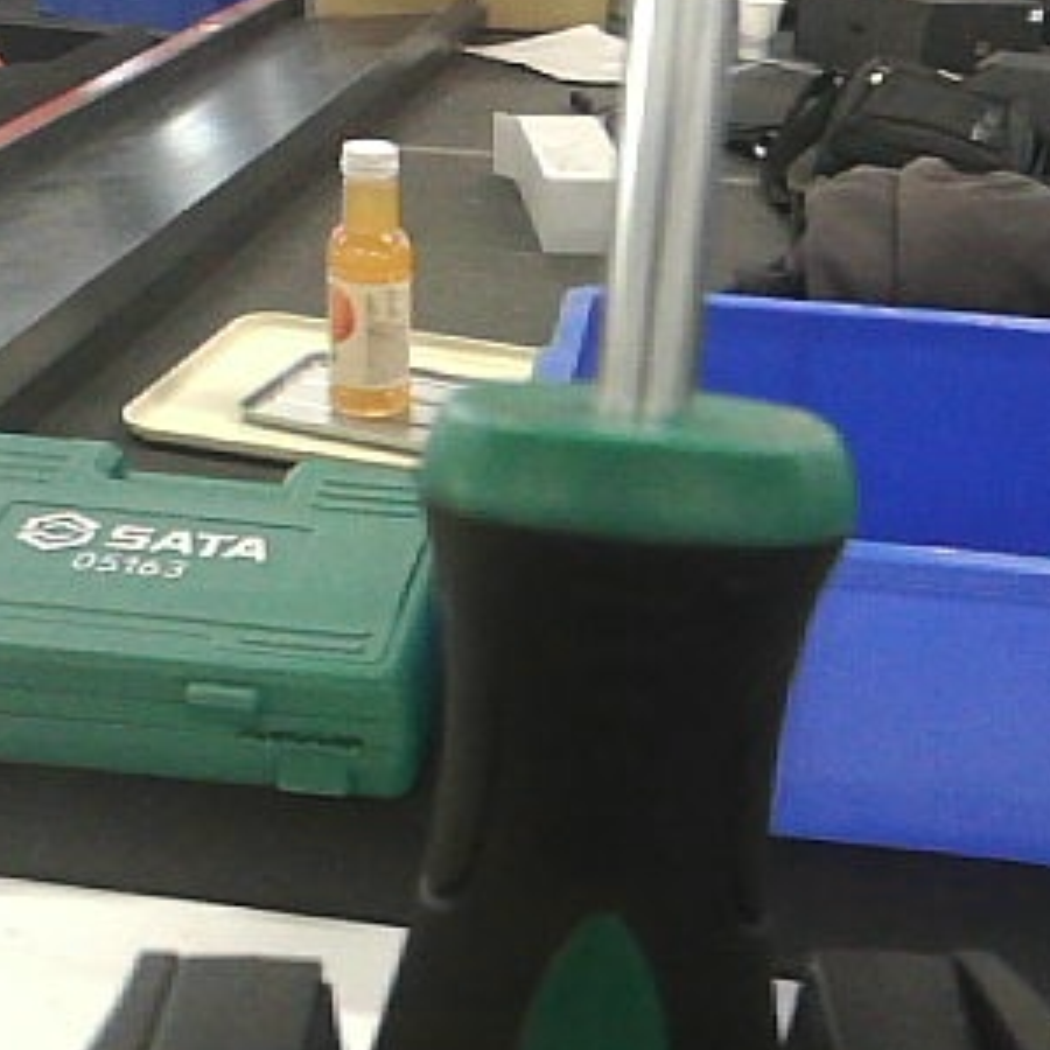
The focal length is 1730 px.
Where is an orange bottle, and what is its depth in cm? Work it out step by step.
Pixel: (372, 253)
Edge pixels: (371, 141), (371, 418)
Size in pixels = 418 - 141 = 277 px
Real size ≈ 19.7 cm
Distance from the camera = focal length · real size / size in pixels = 1730 · 19.7 / 277 = 123.0 cm
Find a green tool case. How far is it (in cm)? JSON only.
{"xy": [29, 603], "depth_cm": 88.5}
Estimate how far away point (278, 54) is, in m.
2.334
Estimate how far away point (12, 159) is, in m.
1.774
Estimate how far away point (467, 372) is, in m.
1.381
